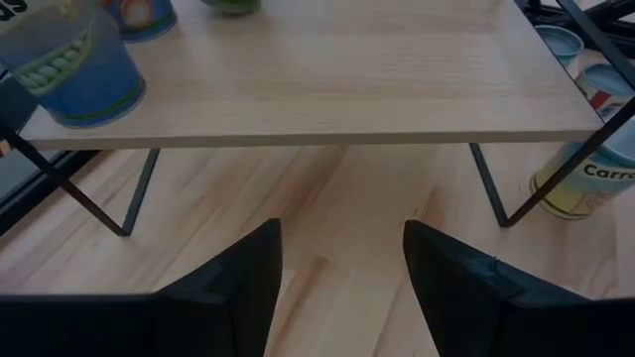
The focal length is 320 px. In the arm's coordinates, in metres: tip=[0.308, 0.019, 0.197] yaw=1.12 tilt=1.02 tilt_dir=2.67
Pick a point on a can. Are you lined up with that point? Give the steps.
Can: at (66, 59)
Spot straight below the gripper: (326, 354)
Offset right in the picture ≈ -0.158 m
Offset up in the picture ≈ 0.117 m
Picture right, in the arm's axes = (cos(yaw), sin(yaw)) = (cos(1.12), sin(1.12)) = (0.436, 0.900)
Picture up, in the arm's axes = (-sin(yaw), cos(yaw)) = (-0.900, 0.436)
Move = offset right × picture right + offset up × picture up = -0.158 × (0.436, 0.900) + 0.117 × (-0.900, 0.436) = (-0.174, -0.091) m
Target = tip + move = (0.308, 0.019) + (-0.174, -0.091) = (0.134, -0.072) m
Distance to move = √((-0.174)² + (-0.091)²) = 0.196 m
Lined up (within 0.02 m)? 0.196 ≥ 0.02, so no
